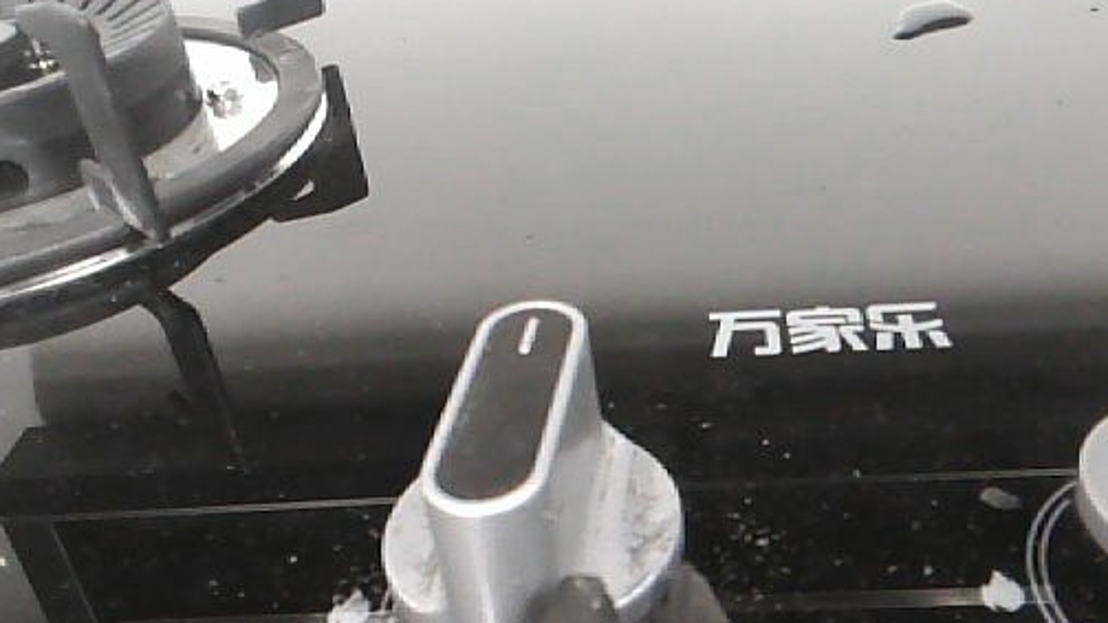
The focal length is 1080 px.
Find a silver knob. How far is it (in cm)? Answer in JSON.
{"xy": [525, 467], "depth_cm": 13.9}
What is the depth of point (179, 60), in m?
0.314
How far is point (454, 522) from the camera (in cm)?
13.4
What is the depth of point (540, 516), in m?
0.137
